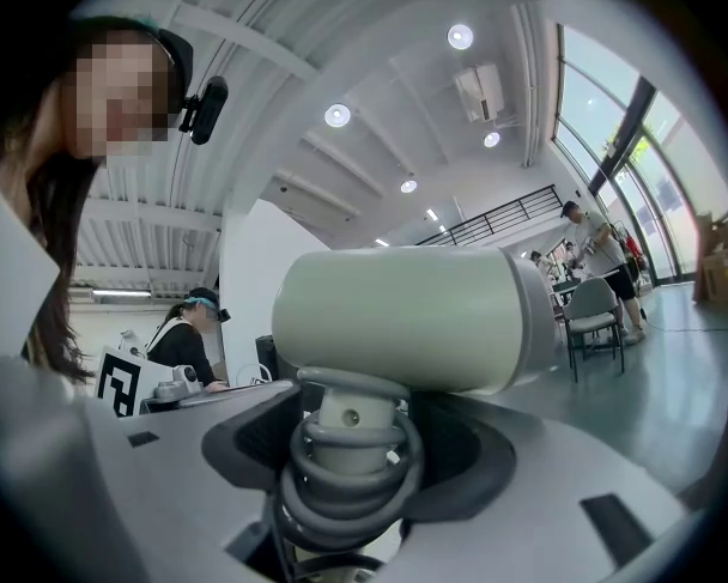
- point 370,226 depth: 6952 millimetres
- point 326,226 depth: 6773 millimetres
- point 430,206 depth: 5719 millimetres
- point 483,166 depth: 4480 millimetres
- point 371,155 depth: 4697 millimetres
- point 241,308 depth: 1319 millimetres
